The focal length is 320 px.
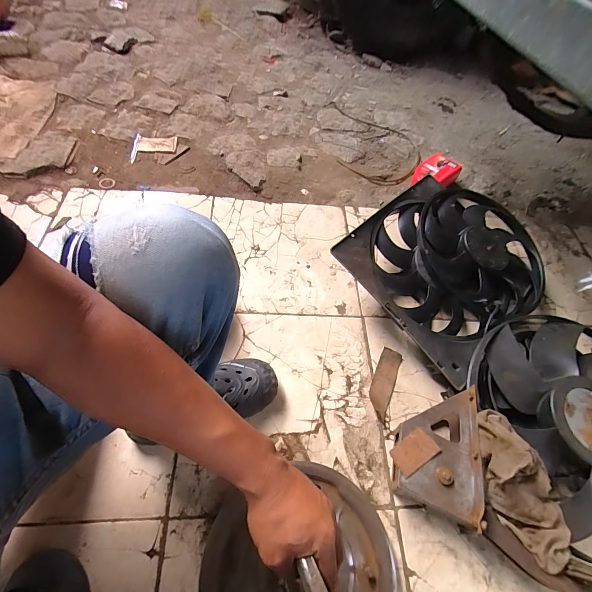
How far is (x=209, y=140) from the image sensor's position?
103.6cm

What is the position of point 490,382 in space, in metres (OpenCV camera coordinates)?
(0.407, 0.180, 0.678)

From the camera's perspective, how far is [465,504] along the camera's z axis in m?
0.54

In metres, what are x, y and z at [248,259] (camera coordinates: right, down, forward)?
(-0.127, -0.098, 0.860)

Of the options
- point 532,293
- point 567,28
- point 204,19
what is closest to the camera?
point 567,28

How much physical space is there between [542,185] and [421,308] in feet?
2.32

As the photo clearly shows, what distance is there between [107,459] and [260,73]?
4.483 ft

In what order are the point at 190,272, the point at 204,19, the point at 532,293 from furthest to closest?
the point at 204,19, the point at 532,293, the point at 190,272

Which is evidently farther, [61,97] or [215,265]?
[61,97]

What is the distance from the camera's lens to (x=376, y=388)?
0.71 m

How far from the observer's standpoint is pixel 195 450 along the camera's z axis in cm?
27.9

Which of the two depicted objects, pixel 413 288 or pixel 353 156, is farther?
pixel 353 156

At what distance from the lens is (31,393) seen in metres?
0.29

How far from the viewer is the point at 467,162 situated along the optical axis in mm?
1096

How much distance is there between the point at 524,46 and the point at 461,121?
0.77 metres

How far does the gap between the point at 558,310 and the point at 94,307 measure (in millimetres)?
1038

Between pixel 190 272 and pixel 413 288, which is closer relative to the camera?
pixel 190 272

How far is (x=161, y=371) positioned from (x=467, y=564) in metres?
0.64

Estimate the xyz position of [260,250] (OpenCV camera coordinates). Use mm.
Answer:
(-98, -123, 876)

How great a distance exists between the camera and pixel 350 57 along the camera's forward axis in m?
1.35

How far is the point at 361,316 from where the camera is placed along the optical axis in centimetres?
80.6

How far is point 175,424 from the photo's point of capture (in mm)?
270

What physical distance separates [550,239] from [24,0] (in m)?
2.00
